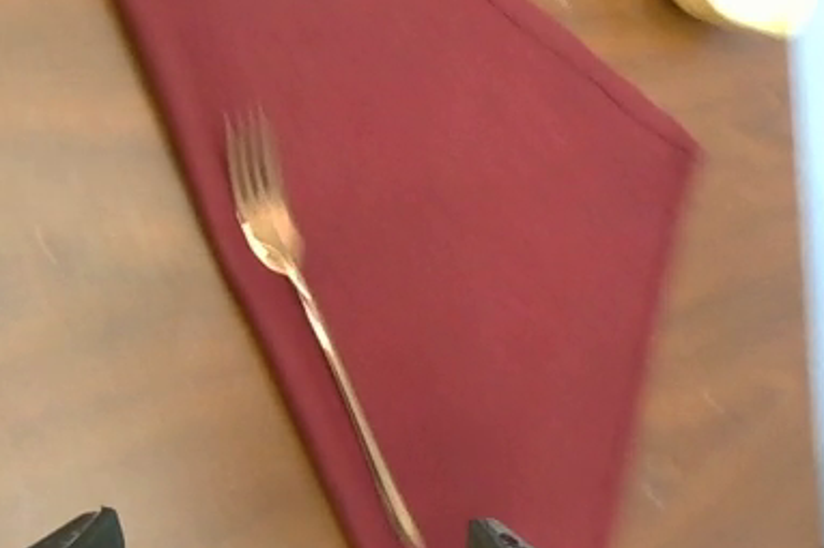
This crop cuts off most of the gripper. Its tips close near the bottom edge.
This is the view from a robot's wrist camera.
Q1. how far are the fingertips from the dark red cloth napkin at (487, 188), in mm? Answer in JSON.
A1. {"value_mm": 327}

